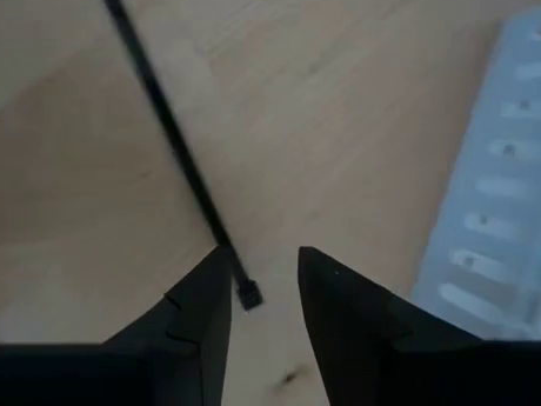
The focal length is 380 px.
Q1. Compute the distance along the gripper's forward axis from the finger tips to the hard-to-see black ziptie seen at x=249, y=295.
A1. 0.018 meters.

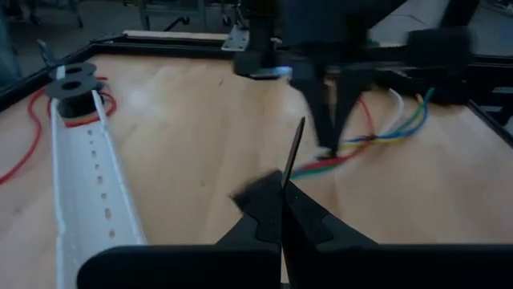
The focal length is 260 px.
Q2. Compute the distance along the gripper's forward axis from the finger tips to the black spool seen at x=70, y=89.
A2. 0.278 meters.

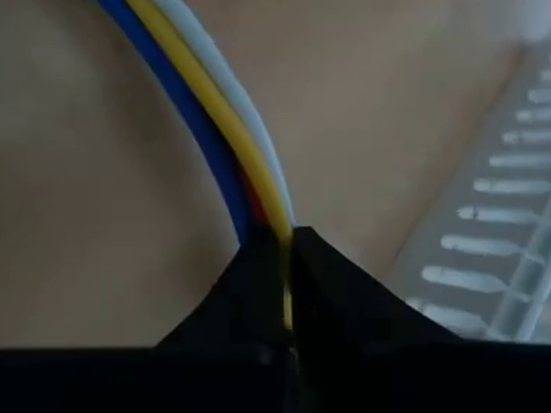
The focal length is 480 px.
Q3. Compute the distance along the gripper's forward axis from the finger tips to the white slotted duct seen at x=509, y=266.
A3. 0.033 meters.

